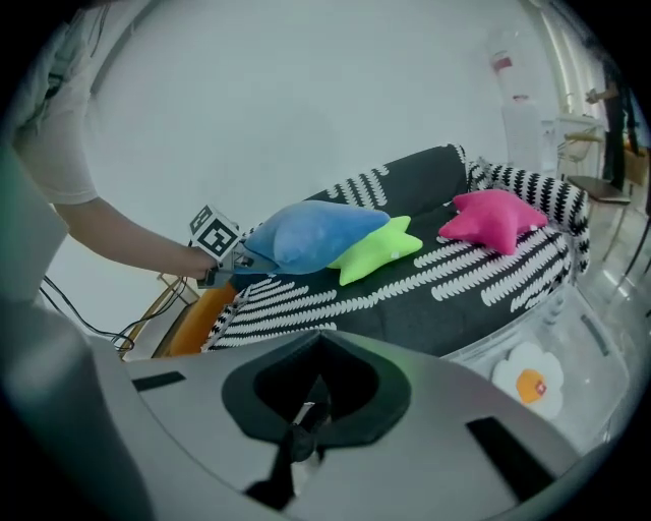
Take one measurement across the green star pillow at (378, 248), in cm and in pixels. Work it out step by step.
Real size: about 24.0 cm
Edge pixels: (338, 269), (406, 234)
Size in pixels = sqrt((406 - 338)^2 + (269 - 234)^2) = 76 px
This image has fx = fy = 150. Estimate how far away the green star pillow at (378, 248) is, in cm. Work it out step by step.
Distance from the camera = focal length * real size / size in pixels = 150 * 24.0 / 76 = 47.4 cm
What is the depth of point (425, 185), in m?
0.645
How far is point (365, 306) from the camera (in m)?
0.445
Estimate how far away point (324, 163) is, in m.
0.700
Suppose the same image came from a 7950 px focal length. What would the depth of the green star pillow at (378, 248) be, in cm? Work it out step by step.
Distance from the camera = focal length * real size / size in pixels = 7950 * 24.0 / 76 = 2510.5 cm
